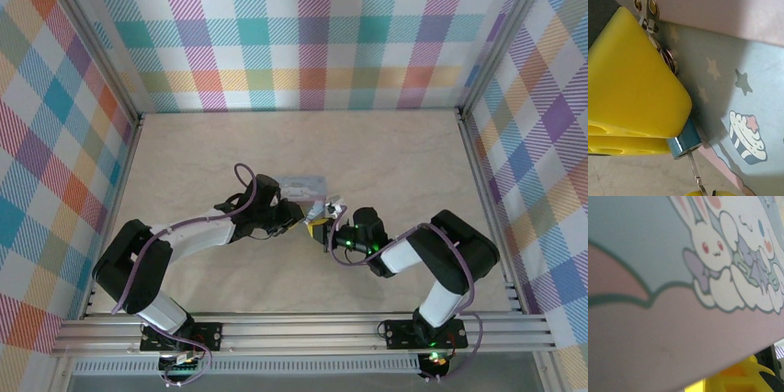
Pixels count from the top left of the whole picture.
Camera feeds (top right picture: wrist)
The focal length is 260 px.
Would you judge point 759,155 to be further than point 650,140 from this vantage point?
No

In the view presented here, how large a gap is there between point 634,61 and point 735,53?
3.0 cm

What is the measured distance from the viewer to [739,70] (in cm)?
6.2

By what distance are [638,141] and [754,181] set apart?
44 mm

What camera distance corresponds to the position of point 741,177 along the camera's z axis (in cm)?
8.2

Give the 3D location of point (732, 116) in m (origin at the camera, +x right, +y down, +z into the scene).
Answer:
(0.013, 0.005, 0.073)

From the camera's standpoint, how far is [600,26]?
7.2 centimetres

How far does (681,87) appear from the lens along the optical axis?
8.6 centimetres

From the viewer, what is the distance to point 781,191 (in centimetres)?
6.5

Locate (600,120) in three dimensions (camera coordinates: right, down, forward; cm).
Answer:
(-2.2, 0.6, 6.9)

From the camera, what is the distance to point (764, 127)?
0.06 meters

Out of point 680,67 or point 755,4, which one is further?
point 680,67

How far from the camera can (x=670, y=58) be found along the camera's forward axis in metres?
0.09

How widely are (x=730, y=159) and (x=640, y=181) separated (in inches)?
5.49

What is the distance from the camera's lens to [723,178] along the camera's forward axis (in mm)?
167

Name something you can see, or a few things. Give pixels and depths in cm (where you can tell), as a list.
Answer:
- padlock [683,144]: 8.9 cm
- thin silvery key [698,180]

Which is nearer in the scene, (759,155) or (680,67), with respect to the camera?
(759,155)

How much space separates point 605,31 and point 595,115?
0.02m
